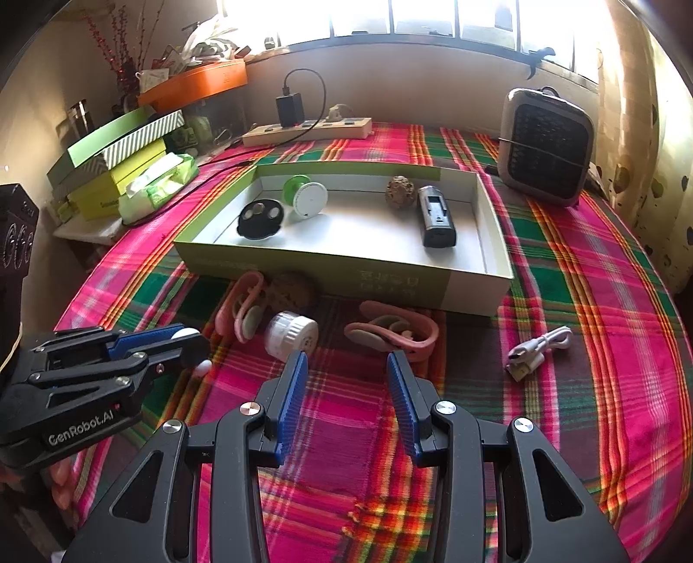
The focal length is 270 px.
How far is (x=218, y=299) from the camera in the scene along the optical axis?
0.187 m

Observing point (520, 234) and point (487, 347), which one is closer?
point (487, 347)

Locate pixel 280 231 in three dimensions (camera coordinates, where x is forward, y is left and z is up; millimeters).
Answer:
(232, 57, 54)

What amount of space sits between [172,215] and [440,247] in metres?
0.330

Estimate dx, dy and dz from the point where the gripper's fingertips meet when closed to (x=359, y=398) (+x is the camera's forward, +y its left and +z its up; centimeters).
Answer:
(0.1, -0.7, -1.9)

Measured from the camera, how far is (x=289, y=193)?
23.5 centimetres

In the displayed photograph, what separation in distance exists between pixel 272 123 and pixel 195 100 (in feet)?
0.746

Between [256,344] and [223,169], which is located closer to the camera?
[256,344]

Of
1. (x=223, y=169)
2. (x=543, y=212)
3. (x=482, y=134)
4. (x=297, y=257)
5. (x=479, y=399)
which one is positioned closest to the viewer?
(x=479, y=399)

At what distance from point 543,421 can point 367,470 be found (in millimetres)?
100

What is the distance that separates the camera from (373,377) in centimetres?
13.7

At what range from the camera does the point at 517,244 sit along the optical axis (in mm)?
199

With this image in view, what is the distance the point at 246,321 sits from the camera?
15.2 centimetres

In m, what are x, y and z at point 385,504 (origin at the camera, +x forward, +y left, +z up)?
(0.092, -0.019, -0.097)

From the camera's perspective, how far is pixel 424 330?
13.7cm

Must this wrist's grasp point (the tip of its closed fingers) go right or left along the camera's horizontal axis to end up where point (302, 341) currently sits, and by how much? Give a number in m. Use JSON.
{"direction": "left", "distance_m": 0.023}

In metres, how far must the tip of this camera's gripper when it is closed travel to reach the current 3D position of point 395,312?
0.040

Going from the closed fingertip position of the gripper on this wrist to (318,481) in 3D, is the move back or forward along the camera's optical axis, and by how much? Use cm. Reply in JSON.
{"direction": "back", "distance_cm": 2.7}

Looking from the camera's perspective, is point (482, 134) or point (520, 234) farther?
point (482, 134)

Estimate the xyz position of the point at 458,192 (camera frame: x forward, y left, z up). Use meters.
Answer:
(0.234, -0.113, 0.098)

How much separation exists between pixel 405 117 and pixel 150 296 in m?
0.577

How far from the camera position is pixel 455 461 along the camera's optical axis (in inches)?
2.14

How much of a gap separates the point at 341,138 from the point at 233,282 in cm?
35.1

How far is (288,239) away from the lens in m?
0.222

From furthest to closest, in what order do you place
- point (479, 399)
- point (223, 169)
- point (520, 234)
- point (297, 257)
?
1. point (223, 169)
2. point (520, 234)
3. point (297, 257)
4. point (479, 399)

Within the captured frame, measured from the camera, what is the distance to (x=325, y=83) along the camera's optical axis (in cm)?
47.7

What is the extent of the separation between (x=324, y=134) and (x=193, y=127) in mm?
325
